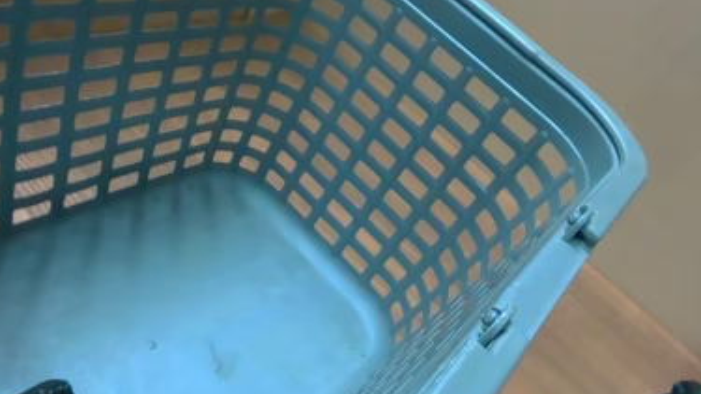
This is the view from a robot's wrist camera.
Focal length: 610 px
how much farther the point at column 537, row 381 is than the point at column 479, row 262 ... 7.1 inches
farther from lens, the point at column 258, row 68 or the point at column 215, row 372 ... the point at column 258, row 68
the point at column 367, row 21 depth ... 17.2 inches
